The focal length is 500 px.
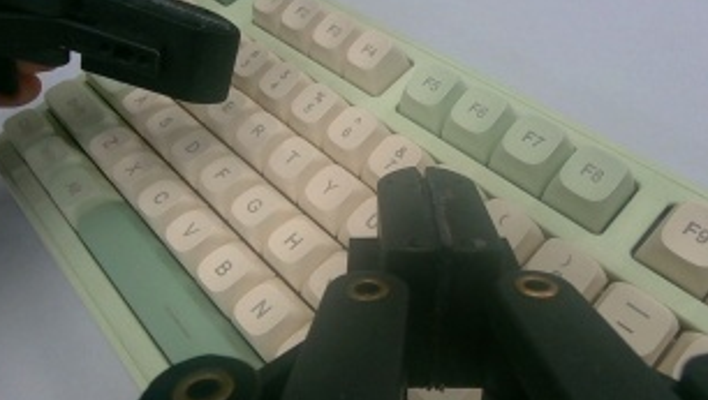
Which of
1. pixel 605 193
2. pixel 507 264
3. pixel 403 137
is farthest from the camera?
pixel 403 137

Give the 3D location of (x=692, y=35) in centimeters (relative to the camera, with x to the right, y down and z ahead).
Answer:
(13.9, -6.8, 19.9)

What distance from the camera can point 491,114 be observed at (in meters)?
0.14

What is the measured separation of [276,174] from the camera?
6.29 inches

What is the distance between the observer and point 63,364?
172 millimetres

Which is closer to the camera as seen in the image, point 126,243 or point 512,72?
point 126,243

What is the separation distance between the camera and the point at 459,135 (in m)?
0.15

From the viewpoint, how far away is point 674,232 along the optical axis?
11.4 centimetres

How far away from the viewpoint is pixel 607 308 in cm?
11.0

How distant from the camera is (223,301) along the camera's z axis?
0.14m

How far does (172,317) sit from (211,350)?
1.7 cm

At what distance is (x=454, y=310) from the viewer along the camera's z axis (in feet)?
0.25

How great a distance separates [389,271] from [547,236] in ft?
0.23

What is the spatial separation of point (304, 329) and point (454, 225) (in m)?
0.06

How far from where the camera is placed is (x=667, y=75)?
0.19 meters

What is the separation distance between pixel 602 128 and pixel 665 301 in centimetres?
8.8

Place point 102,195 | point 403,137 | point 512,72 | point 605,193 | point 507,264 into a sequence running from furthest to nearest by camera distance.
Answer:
point 512,72 > point 102,195 > point 403,137 > point 605,193 > point 507,264

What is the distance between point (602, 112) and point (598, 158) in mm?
70

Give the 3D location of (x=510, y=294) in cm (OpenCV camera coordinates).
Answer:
(2.2, 1.3, 6.9)

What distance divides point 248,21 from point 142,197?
90 millimetres

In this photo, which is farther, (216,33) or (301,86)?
(301,86)

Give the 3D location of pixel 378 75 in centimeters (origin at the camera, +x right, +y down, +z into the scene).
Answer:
(0.8, -4.2, 17.0)
